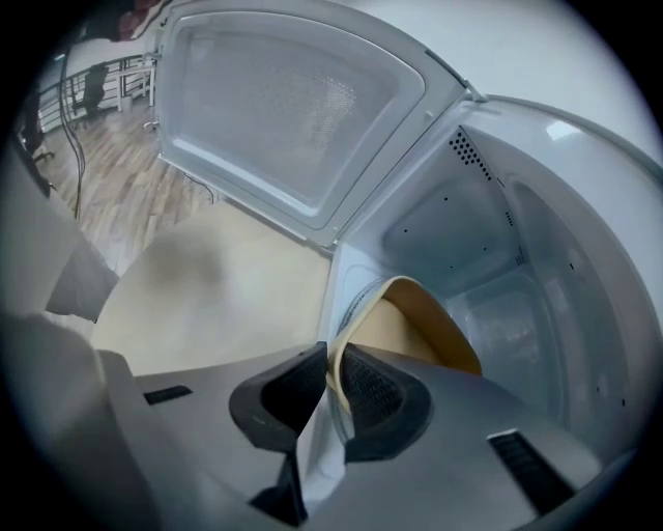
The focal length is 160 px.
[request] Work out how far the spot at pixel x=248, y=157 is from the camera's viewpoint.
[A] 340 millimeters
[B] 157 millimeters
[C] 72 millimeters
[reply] B
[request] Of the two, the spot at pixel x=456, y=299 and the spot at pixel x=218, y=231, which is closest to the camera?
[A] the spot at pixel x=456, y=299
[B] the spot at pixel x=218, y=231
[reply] B
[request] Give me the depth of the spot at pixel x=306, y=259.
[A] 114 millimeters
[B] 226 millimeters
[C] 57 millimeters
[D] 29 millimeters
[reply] B
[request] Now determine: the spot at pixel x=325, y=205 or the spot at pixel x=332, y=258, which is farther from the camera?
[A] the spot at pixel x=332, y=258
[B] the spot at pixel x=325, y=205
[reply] A
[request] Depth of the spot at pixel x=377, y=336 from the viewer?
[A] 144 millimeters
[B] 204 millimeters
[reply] A
